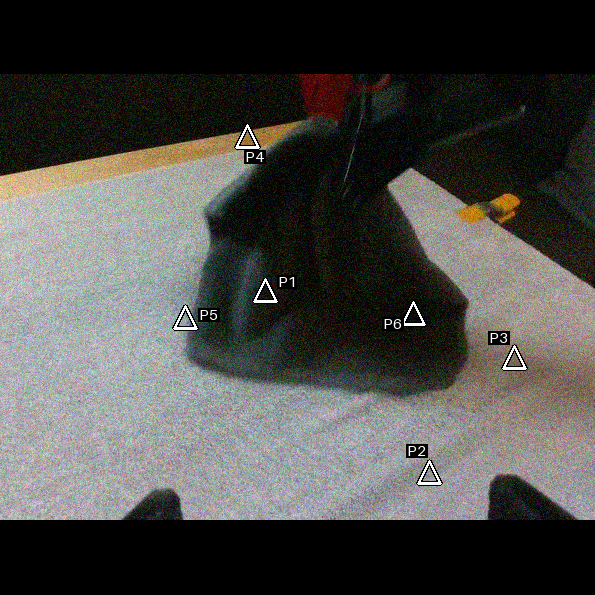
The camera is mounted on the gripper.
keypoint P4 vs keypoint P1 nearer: Keypoint P1.
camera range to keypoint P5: 56.7cm.
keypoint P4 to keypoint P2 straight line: 59.8cm.
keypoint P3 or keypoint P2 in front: Keypoint P2.
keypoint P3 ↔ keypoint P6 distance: 11.2cm.
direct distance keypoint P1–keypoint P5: 9.9cm.
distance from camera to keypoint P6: 57.4cm.
